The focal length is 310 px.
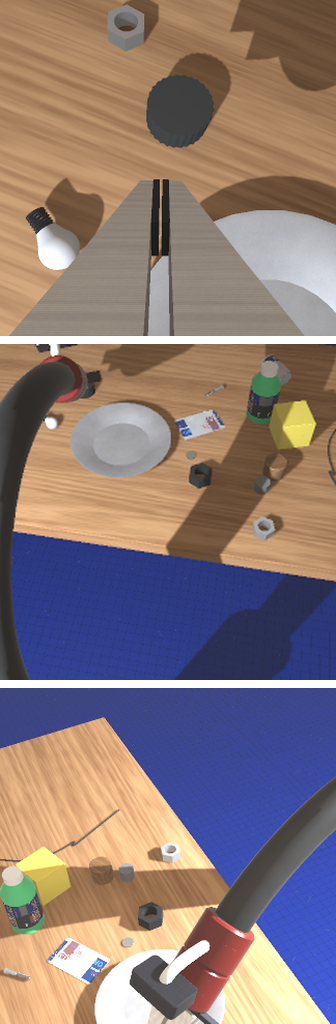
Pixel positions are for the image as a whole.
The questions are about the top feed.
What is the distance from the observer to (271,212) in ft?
0.62

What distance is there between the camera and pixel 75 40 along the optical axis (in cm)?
23.1

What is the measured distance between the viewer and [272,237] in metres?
0.19

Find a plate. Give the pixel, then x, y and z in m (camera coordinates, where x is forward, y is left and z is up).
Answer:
[330, 313], at (0.189, -0.098, -0.088)

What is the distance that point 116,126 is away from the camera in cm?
21.5

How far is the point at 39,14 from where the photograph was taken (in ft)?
0.77

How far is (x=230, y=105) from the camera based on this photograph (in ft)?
0.75

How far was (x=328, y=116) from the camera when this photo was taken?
0.23 m

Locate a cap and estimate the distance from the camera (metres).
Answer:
[178, 110], 0.199 metres

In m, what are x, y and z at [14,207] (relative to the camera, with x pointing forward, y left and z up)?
(0.193, 0.095, -0.025)

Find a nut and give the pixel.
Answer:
(126, 20)

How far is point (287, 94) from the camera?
0.773ft

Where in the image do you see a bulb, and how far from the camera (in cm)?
[53, 240], 16.9 cm

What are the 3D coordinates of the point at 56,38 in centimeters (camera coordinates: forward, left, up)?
(23.0, 8.2, 9.4)

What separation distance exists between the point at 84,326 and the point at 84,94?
0.19 meters
